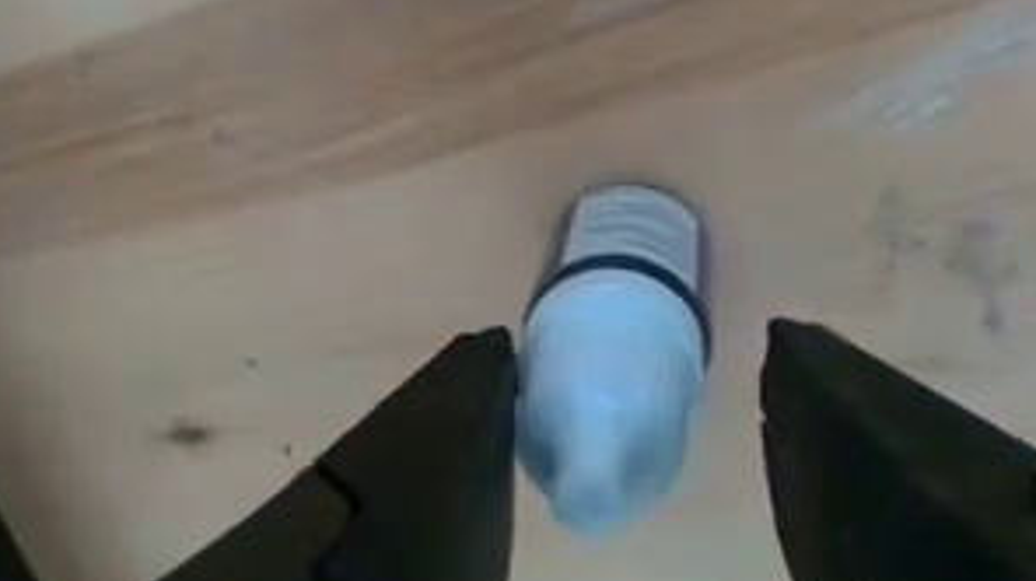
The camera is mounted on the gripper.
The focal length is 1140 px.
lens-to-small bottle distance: 101 mm.
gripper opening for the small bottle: 16 mm.
